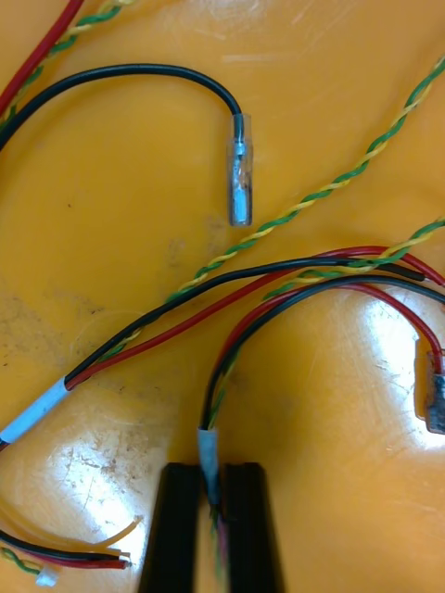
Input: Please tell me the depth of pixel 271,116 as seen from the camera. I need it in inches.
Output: 3.0
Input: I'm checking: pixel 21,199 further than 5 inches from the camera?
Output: nope
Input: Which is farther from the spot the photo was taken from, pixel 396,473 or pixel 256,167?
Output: pixel 396,473
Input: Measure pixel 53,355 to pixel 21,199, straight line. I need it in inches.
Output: 1.5
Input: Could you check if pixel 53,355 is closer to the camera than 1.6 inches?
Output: nope
